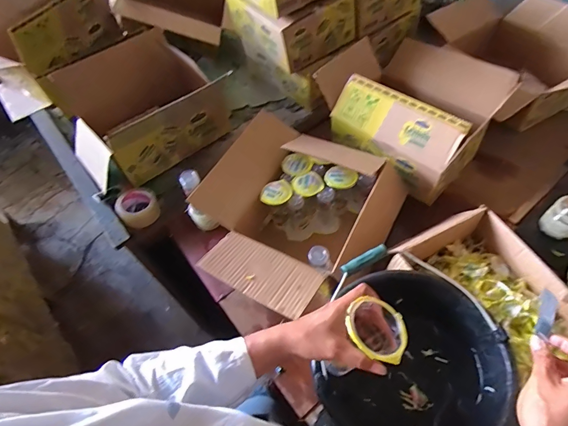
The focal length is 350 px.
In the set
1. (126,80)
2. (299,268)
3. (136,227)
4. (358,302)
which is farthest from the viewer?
(126,80)

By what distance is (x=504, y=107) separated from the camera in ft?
2.850

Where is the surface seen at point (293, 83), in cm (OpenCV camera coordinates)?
(3.0, -41.6, 111.1)

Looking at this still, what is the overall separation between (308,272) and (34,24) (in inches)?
33.65

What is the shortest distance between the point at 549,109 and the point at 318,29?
681 mm

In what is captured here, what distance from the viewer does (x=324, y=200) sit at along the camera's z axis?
80.4 centimetres

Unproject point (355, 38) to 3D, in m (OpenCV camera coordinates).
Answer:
(0.210, -0.514, 1.014)

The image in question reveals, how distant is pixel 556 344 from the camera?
38.7 cm

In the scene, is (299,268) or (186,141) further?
(186,141)

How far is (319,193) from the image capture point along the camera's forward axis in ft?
2.645

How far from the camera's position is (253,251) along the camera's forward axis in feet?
2.337

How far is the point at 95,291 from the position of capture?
159.8 centimetres

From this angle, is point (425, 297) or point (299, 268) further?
point (299, 268)

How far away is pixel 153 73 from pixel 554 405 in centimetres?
126.2

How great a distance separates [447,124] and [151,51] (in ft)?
2.848

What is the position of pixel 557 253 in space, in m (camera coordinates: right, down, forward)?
(0.638, 0.093, 0.795)

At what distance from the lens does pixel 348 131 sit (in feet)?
3.094

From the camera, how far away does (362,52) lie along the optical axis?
944mm

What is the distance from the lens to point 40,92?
1.014 m

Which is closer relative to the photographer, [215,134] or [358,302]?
[358,302]

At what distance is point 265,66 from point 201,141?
1.146 feet

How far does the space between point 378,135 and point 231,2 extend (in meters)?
0.627

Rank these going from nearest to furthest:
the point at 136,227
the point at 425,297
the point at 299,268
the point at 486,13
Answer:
1. the point at 425,297
2. the point at 299,268
3. the point at 136,227
4. the point at 486,13
